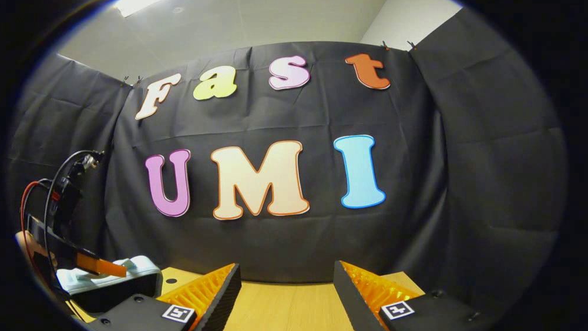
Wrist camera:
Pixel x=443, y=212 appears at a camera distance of 65 cm.
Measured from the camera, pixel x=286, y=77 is 80 cm away.
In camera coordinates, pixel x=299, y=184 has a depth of 69 cm.
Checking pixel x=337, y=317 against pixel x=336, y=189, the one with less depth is pixel x=337, y=317.
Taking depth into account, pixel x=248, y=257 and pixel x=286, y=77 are 91 cm apart.
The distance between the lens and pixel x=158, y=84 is 84 cm.
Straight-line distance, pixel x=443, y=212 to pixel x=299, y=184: 70 cm.
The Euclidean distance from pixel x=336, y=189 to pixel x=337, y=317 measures 52 cm.
